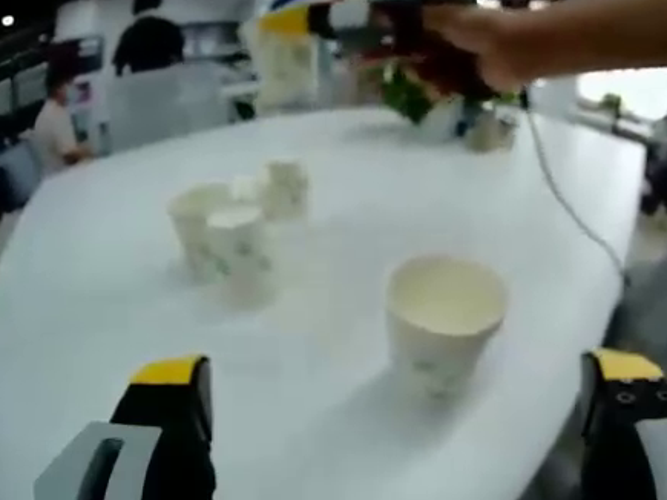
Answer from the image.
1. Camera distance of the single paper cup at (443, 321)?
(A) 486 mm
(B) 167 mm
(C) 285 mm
(B)
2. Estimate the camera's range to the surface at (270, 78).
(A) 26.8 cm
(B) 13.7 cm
(A)
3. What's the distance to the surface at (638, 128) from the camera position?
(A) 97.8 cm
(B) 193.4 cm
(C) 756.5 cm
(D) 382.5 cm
(B)
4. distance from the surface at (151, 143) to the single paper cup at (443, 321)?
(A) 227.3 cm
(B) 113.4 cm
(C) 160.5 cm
(B)
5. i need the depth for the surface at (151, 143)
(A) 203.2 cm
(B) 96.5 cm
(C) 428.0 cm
(B)
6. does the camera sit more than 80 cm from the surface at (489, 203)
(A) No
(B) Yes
(A)
